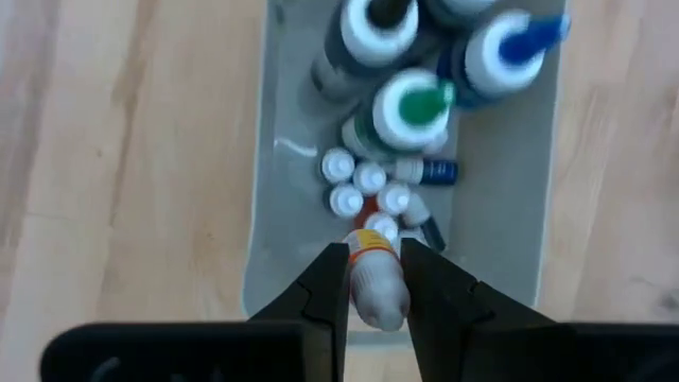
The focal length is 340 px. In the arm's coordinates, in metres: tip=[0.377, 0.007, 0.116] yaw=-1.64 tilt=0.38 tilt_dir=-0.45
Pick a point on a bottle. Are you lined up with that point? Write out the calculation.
Bottle: at (371, 35)
Where the gripper would land: (374, 251)
Error right in the picture ≈ 0.004 m
Error up in the picture ≈ 0.077 m
Picture right, in the arm's axes = (cos(yaw), sin(yaw)) = (cos(-1.64), sin(-1.64)) = (-0.069, -0.998)
Picture up, in the arm's axes = (-sin(yaw), cos(yaw)) = (0.998, -0.069)
Move = error right * picture right + error up * picture up = 0.004 * (-0.069, -0.998) + 0.077 * (0.998, -0.069) = (0.077, -0.009) m
New position = tip + move = (0.377, 0.007) + (0.077, -0.009) = (0.454, -0.002) m
Length of the move = sqrt(0.077^2 + (-0.009)^2) = 0.078 m
Lined up (within 0.02 m)? 0.078 >= 0.02, so no
